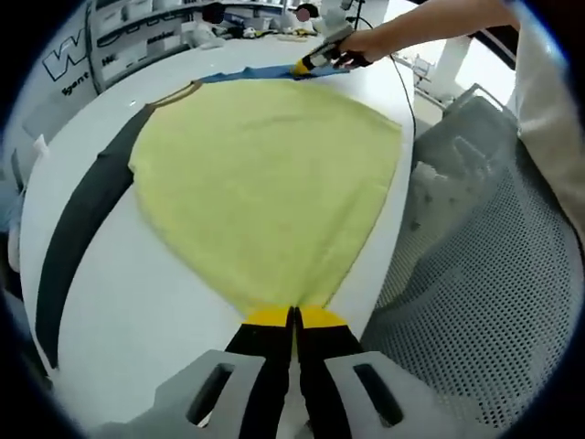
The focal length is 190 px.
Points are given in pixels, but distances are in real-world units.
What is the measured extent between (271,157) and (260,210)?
68 millimetres

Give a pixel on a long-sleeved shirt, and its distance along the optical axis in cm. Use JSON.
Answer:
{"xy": [264, 174], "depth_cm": 18.5}

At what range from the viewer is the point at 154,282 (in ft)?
0.39

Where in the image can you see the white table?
(137, 311)

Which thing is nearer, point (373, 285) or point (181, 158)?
point (373, 285)

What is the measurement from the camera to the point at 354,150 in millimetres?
225

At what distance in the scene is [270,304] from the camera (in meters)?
0.13

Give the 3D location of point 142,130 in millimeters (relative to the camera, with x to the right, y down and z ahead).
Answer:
(-244, -141, 210)

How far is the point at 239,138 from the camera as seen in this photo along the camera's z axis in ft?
0.69

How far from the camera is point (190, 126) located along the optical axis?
0.22m

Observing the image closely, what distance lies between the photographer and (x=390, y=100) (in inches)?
14.67

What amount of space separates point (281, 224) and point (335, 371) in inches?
4.81

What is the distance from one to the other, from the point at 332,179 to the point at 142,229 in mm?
194

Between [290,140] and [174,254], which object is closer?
[174,254]

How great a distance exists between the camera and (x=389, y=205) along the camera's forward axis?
0.617 feet

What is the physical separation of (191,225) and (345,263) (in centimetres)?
13.2

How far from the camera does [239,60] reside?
1.411 feet

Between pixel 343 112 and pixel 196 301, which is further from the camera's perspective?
pixel 343 112

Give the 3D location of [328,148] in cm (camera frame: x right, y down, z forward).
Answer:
(3.9, -8.4, 21.9)
